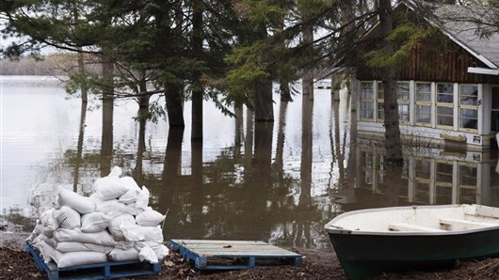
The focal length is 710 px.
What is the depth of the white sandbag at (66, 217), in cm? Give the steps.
Edge pixels: (54, 216), (81, 216)
Physical span: about 28.7 cm
Span in the image = 81 - 54 = 27 px
Distance from the camera = focal length * physical span / span in the image = 710 * 28.7 / 27 = 754.7 cm
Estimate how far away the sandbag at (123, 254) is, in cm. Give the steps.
Edge pixels: (107, 255), (138, 254)
Physical span: about 34.3 cm
Span in the image = sqrt((138 - 107)^2 + (255 - 254)^2) = 31 px
Distance from the camera = focal length * physical span / span in the image = 710 * 34.3 / 31 = 785.6 cm
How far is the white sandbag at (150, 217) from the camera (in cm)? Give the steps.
Edge pixels: (135, 217), (165, 217)
Physical span: about 34.8 cm
Span in the image = 165 - 135 = 30 px
Distance from the camera = focal length * physical span / span in the image = 710 * 34.8 / 30 = 823.6 cm
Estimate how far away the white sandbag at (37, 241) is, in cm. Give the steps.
Edge pixels: (31, 245), (45, 235)
Physical span: about 19.0 cm
Span in the image = sqrt((45 - 31)^2 + (245 - 235)^2) = 17 px
Distance from the camera = focal length * physical span / span in the image = 710 * 19.0 / 17 = 793.5 cm
